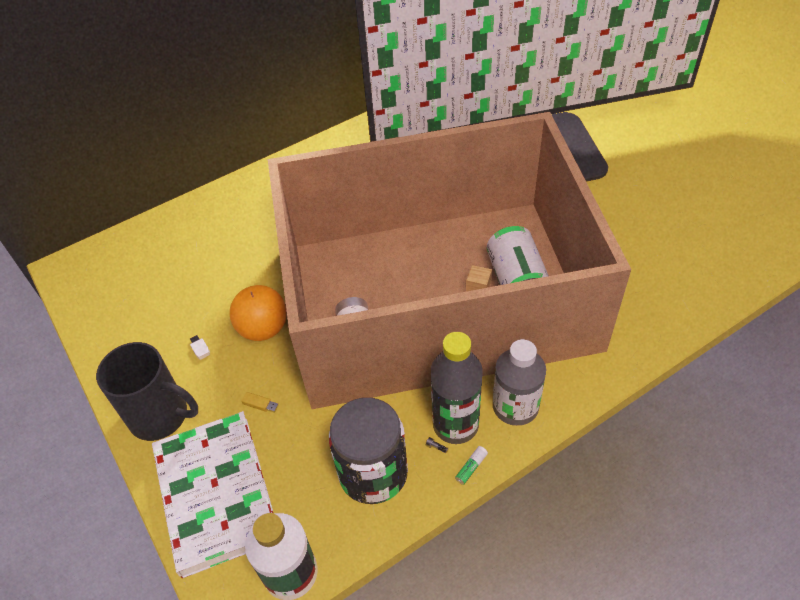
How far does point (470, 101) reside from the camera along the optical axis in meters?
1.120

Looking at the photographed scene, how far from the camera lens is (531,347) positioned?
2.804ft

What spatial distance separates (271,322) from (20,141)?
42.6 cm

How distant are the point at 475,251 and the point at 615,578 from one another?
3.064ft

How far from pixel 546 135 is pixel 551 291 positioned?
28.4 cm

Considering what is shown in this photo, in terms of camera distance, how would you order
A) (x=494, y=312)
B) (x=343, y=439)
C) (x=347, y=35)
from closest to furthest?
(x=343, y=439) → (x=494, y=312) → (x=347, y=35)

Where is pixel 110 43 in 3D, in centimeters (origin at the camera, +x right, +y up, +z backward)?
(-38.9, 34.4, -99.5)

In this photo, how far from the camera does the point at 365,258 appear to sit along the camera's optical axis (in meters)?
1.115

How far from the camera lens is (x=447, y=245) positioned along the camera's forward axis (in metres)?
1.123

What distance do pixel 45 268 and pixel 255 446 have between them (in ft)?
1.571

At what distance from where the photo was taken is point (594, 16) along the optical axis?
3.456 ft

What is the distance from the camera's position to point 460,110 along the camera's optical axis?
44.45 inches

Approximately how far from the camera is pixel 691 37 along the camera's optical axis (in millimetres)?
1120

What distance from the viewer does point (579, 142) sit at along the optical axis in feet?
4.072

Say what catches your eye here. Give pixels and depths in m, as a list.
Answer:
- block (478, 278): 1.041 m
- book (210, 492): 0.875 m

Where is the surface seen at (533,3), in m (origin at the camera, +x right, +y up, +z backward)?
(0.183, 0.406, -1.016)

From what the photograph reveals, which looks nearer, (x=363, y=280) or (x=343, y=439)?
(x=343, y=439)

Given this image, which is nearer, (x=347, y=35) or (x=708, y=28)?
(x=708, y=28)
